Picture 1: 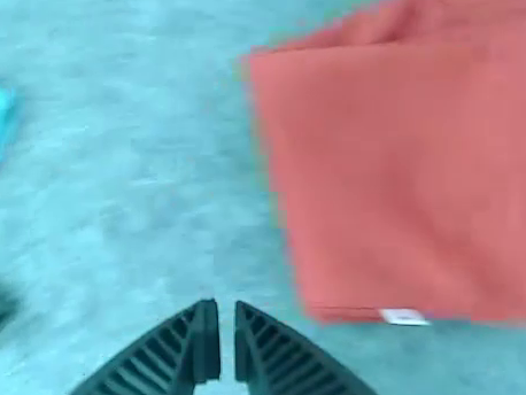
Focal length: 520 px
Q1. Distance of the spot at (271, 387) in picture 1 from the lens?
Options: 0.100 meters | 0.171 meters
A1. 0.100 meters

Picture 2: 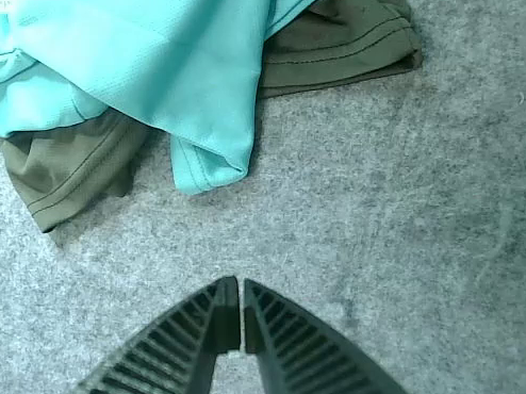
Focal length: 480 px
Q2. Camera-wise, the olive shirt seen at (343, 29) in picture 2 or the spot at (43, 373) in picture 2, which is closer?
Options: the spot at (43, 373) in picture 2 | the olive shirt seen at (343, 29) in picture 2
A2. the olive shirt seen at (343, 29) in picture 2

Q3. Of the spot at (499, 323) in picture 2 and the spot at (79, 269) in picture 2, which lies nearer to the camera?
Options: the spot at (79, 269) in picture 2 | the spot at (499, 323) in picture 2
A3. the spot at (499, 323) in picture 2

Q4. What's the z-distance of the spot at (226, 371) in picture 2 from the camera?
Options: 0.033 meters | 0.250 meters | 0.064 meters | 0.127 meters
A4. 0.250 meters

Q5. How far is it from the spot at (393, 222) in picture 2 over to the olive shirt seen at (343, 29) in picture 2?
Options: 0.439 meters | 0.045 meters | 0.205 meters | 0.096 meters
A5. 0.096 meters

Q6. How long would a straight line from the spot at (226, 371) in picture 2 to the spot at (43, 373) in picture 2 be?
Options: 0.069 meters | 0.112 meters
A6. 0.112 meters

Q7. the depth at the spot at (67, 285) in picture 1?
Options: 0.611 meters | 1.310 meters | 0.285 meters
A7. 0.285 meters

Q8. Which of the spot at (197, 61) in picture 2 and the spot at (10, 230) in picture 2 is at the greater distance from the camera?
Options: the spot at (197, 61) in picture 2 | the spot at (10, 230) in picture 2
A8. the spot at (10, 230) in picture 2

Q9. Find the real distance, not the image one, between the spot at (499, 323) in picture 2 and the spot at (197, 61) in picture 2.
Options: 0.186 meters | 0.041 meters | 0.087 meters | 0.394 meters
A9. 0.186 meters

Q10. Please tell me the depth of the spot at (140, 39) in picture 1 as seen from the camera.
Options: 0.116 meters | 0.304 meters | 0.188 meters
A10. 0.304 meters

